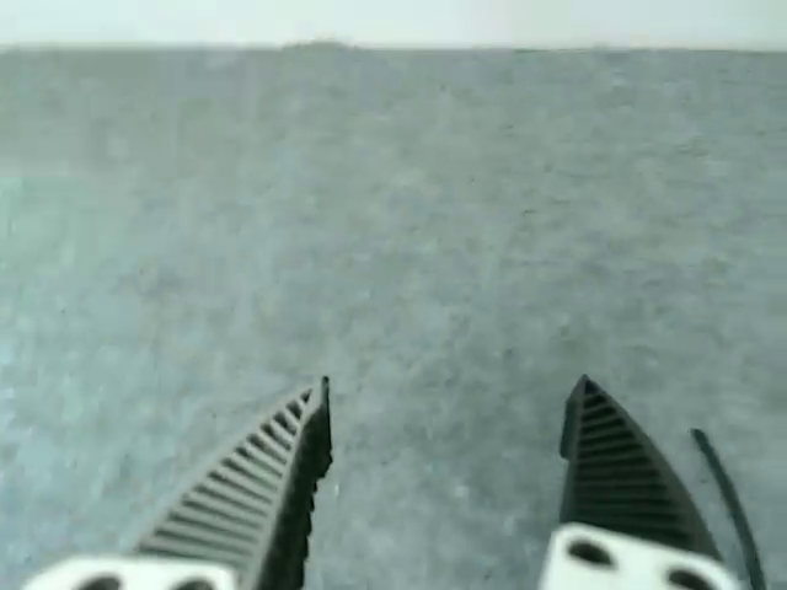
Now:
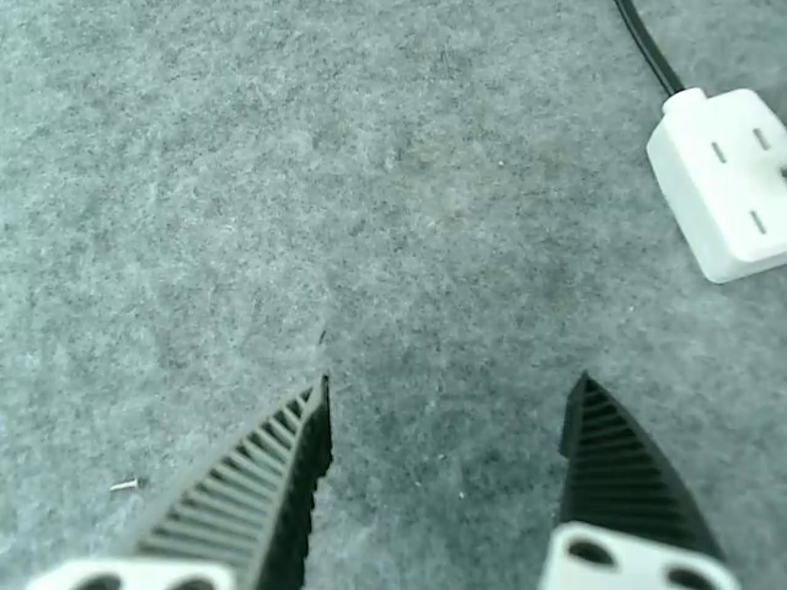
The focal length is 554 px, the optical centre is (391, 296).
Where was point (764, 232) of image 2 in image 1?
out of view
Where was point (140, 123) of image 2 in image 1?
hidden
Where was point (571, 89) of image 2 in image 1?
hidden
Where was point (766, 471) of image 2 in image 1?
out of view
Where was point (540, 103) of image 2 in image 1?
hidden
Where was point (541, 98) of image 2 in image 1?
hidden
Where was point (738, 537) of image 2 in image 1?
out of view
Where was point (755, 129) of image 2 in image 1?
out of view
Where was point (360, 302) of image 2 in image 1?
out of view
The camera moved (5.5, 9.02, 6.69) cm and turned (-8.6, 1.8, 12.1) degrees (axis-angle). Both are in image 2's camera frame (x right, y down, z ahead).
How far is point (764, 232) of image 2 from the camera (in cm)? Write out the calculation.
Same point in image 1: out of view, so can't triangulate
Depth ≈ 14.0 cm
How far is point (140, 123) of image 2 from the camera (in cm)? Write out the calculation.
Same point in image 1: hidden, so can't triangulate
Depth ≈ 19.5 cm
